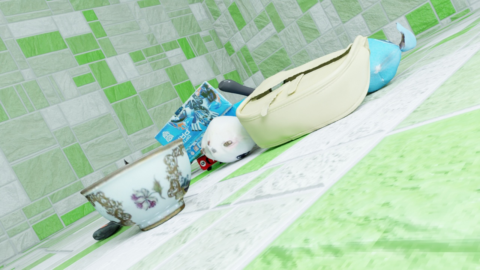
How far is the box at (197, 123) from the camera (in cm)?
86.7
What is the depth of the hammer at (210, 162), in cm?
97.5
